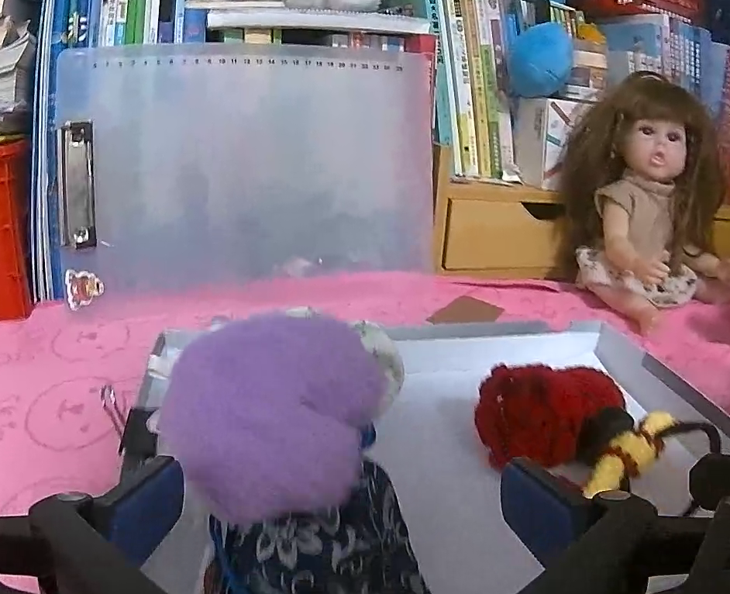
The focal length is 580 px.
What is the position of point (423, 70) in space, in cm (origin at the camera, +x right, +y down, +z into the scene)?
(5.3, -20.3, 48.8)

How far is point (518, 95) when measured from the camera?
58.7 centimetres

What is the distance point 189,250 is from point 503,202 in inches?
11.86

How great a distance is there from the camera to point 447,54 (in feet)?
1.830

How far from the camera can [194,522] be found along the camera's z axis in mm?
216

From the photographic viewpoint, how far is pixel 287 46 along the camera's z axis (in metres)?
0.455

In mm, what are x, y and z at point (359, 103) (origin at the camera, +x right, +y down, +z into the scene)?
(-4, -168, 483)

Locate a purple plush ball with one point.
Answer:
(271, 410)

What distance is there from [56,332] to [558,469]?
0.355m

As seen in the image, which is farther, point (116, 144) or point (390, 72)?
point (390, 72)

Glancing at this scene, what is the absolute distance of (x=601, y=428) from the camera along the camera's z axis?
0.863ft

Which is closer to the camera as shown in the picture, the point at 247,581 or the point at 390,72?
the point at 247,581

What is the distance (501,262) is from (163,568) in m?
0.452

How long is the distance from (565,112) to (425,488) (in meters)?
0.446

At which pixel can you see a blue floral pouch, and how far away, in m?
(325, 565), 0.171 m

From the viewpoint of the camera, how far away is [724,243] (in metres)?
0.657

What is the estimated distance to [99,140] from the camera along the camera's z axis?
40.5 cm

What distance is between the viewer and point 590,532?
81mm

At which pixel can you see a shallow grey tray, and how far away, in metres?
[620, 340], 0.369 metres

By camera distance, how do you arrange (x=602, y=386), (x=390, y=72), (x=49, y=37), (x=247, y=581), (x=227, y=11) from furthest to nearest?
(x=390, y=72)
(x=227, y=11)
(x=49, y=37)
(x=602, y=386)
(x=247, y=581)
